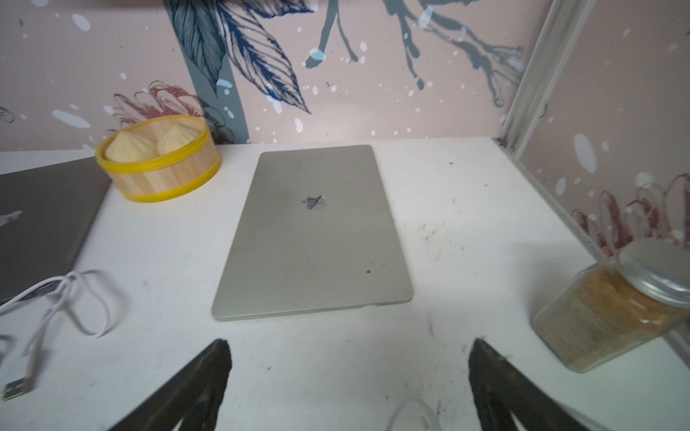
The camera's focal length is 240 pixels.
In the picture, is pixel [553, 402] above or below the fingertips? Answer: In the picture, pixel [553, 402] is below the fingertips.
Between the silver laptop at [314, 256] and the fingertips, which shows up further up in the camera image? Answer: In the camera image, the silver laptop at [314, 256] appears further up.
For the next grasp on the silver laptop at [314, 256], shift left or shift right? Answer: For the silver laptop at [314, 256], it's left.
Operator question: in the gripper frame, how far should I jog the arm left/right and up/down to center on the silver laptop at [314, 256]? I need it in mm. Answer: Shift 39mm to the left and 89mm down.
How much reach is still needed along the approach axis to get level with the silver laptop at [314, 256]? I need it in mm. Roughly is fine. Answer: 182mm more.
